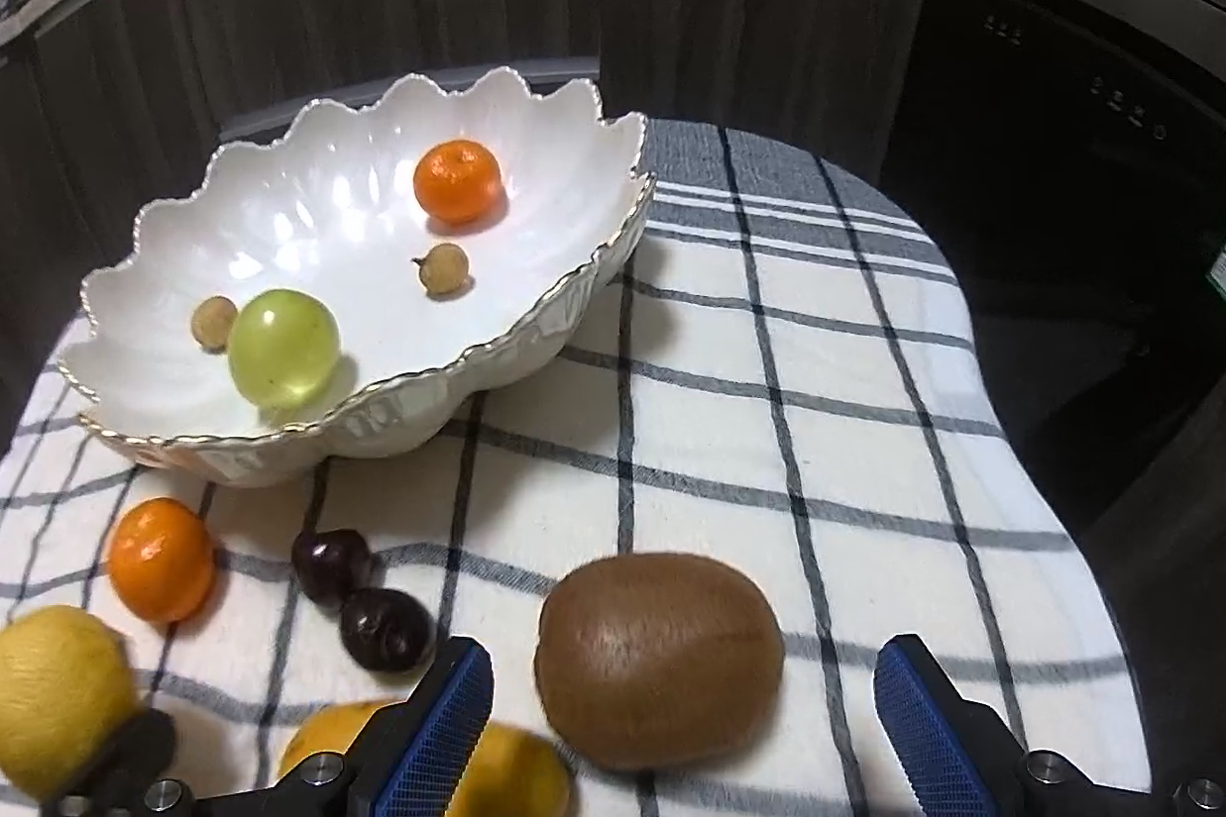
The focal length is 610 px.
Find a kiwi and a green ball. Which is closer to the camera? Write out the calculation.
Kiwi: pixel (661, 660), depth ≈ 13.2 cm
Green ball: pixel (284, 348), depth ≈ 18.8 cm
Comparison: 13.2 < 18.8
Answer: kiwi
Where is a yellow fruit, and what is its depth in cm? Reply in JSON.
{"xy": [515, 798], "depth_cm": 12.7}
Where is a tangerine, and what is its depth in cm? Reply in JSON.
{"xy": [161, 561], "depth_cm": 14.9}
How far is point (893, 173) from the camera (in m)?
0.746
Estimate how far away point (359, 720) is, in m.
0.128
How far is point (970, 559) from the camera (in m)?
0.203
